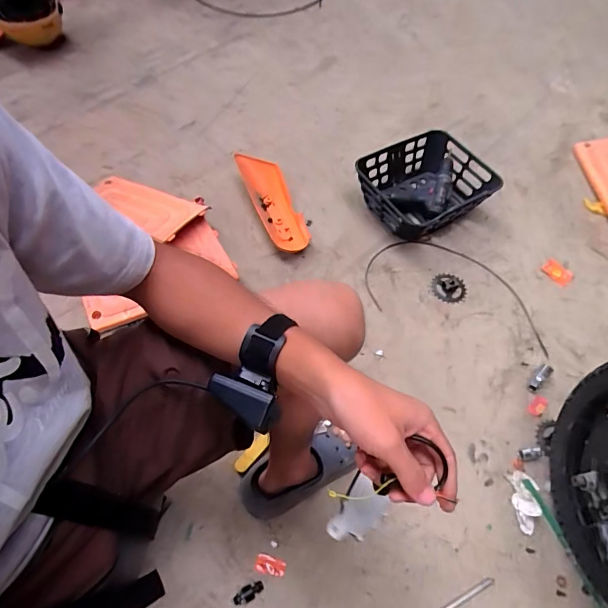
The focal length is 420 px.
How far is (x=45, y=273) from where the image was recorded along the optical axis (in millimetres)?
331

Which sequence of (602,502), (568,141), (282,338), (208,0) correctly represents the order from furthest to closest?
(208,0), (568,141), (602,502), (282,338)

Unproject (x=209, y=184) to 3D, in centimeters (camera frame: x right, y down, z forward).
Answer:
(-25.7, -32.5, 113.1)

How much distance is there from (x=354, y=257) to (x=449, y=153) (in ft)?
1.35

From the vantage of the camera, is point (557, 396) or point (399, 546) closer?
point (399, 546)

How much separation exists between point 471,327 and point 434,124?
69.6 centimetres

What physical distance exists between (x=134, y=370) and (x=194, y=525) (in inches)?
17.33

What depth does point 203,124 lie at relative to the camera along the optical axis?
51.40 inches

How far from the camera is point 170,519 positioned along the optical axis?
0.73m

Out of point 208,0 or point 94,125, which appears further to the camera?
point 208,0

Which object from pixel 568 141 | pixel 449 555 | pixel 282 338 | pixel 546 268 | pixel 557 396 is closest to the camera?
pixel 282 338

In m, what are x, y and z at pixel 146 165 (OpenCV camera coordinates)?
(-0.455, -0.399, 1.201)

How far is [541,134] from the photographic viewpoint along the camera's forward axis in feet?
4.28

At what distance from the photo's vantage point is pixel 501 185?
1.03 meters

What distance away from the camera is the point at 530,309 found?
99.9cm

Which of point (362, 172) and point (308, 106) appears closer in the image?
point (362, 172)

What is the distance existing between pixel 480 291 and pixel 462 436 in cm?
36.9

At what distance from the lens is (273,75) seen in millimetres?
1417

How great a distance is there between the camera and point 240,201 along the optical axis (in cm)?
110.3

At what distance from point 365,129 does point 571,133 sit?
646 mm

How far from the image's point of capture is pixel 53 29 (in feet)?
4.61

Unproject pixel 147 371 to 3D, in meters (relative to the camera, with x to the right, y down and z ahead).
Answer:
(-0.158, 0.068, 0.421)

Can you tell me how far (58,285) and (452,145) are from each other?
107.2 centimetres
